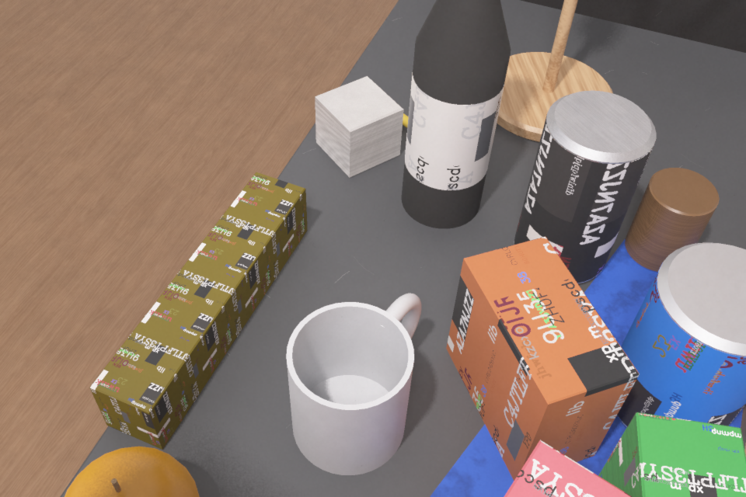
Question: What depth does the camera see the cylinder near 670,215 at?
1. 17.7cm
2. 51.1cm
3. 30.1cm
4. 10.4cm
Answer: 2.

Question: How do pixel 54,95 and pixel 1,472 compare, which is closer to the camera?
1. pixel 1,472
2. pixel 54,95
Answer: 1.

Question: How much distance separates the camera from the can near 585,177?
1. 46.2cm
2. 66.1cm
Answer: 1.

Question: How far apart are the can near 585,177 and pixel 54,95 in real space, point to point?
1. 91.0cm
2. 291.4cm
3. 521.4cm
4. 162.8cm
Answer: 4.

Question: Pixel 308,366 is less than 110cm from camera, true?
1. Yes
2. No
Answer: 1.

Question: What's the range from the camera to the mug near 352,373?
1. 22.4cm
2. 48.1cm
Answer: 2.

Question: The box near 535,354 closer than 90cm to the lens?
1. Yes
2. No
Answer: 1.

